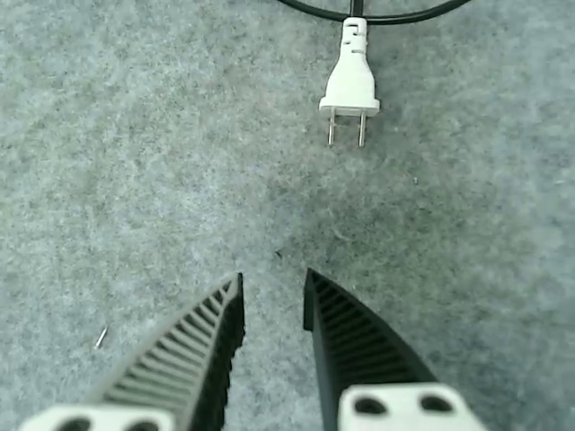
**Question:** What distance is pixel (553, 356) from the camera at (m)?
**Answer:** 0.134 metres, roughly.

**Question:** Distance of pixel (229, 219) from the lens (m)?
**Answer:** The depth is 0.144 metres.

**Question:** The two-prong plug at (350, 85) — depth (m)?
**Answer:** Estimated at 0.133 metres.

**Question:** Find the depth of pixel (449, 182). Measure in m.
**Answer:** The camera is 0.141 metres from pixel (449, 182).

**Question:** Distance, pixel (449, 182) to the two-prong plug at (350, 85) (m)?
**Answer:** Approximately 0.048 metres.

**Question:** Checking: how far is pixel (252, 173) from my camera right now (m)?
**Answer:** That's 0.145 metres.

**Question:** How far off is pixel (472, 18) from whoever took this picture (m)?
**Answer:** Close to 0.139 metres.

